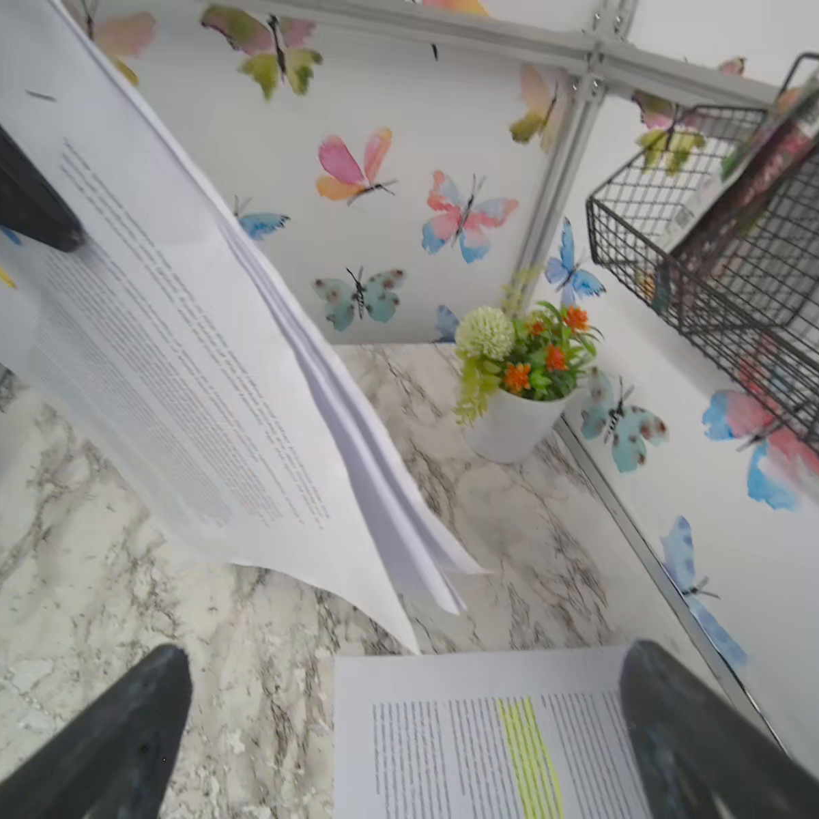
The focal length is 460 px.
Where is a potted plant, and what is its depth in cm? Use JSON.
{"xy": [529, 356], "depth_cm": 49.8}
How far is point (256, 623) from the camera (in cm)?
40.1
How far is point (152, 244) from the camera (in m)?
0.145
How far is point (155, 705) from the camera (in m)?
0.084
